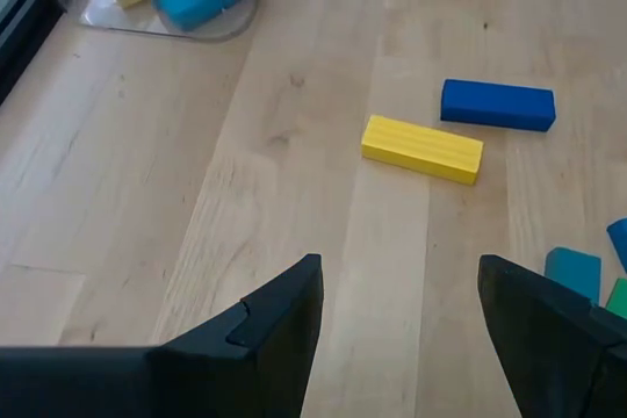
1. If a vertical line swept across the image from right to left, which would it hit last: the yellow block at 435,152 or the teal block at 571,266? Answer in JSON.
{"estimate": "the yellow block"}
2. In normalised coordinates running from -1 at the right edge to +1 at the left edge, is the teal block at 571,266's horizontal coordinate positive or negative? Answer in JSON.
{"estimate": "negative"}
